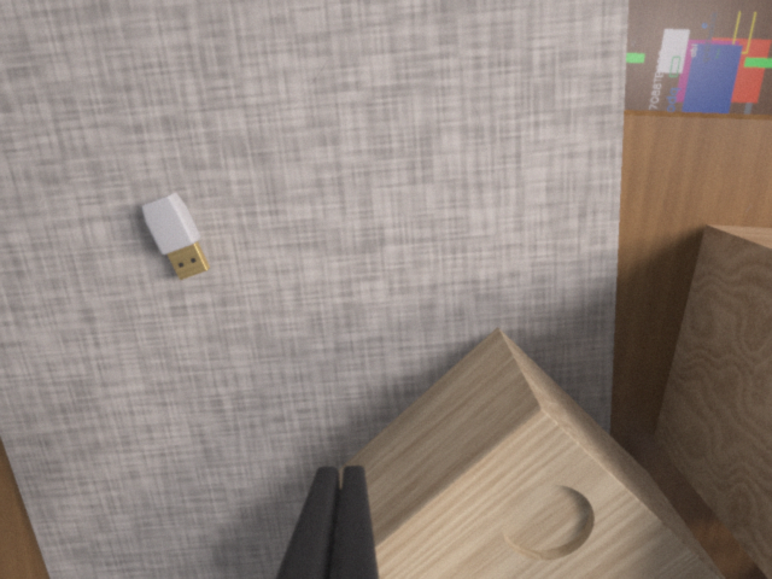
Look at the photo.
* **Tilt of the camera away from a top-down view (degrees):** 18 degrees
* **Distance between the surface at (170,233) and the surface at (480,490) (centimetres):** 14.5 cm
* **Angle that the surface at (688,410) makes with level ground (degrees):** 90 degrees
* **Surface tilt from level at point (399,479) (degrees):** 90 degrees
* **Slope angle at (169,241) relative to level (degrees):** 0 degrees
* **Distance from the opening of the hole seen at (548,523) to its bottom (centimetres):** 0.5 cm
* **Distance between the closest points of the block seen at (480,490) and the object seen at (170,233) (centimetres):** 10.3 cm
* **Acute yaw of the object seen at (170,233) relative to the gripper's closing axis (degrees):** 72 degrees
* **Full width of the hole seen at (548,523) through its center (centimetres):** 3.1 cm
